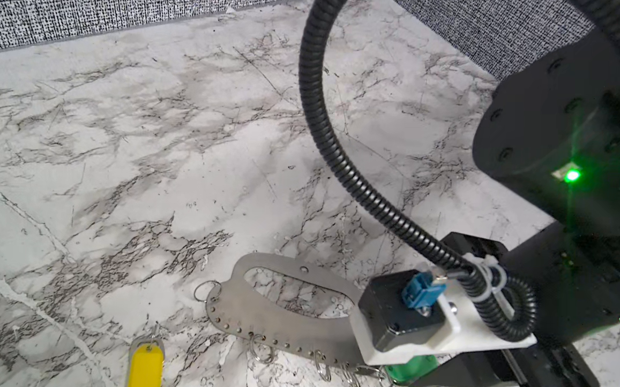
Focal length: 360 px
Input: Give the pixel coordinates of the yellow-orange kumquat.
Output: not in the image
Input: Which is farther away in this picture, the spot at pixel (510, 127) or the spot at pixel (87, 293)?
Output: the spot at pixel (87, 293)
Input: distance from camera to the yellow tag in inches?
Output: ~8.8 inches
